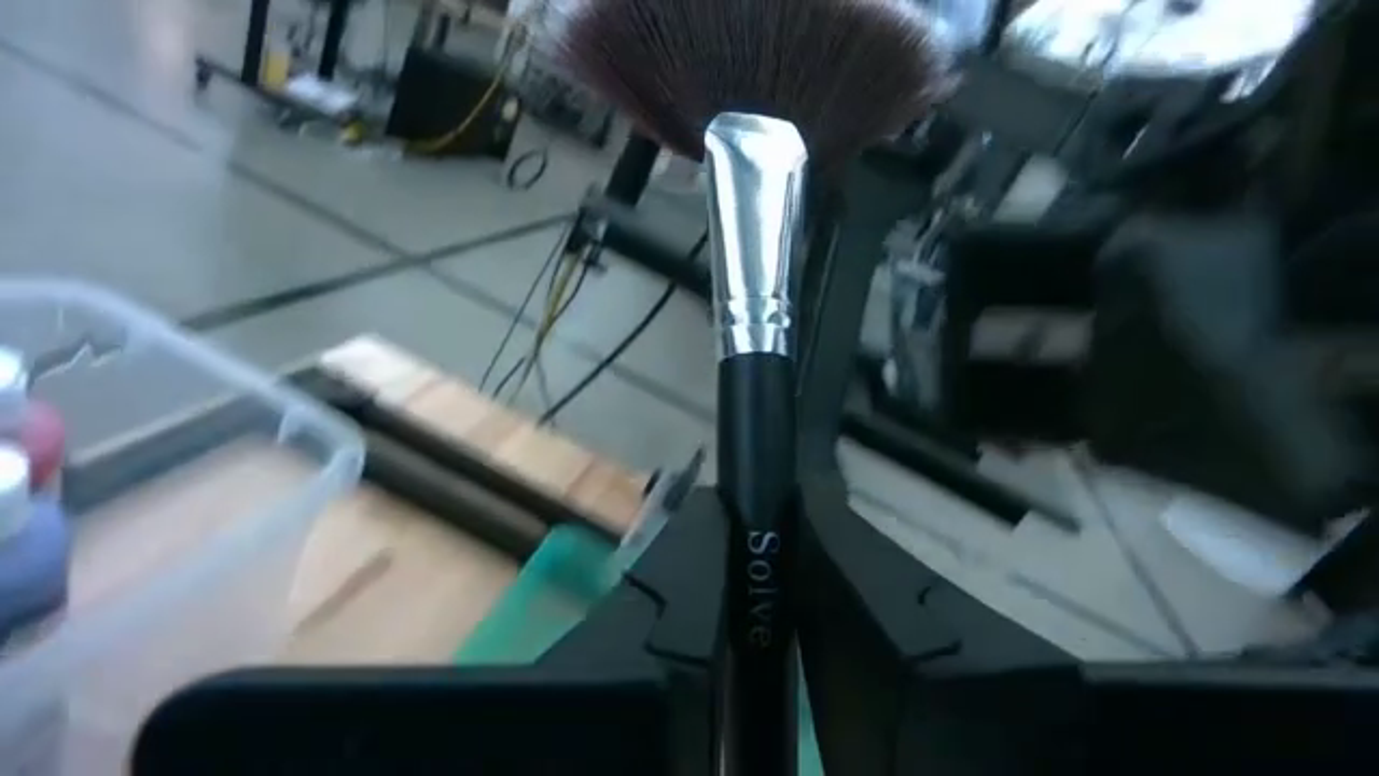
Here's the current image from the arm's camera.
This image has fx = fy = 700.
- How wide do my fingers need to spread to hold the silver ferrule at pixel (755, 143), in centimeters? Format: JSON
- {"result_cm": 1.3}
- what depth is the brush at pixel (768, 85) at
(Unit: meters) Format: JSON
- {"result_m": 0.103}
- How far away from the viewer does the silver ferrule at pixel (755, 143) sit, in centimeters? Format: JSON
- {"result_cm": 10.0}
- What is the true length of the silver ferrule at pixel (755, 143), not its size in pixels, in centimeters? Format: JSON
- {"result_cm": 3.5}
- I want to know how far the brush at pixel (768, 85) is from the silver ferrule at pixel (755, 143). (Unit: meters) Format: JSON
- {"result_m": 0.011}
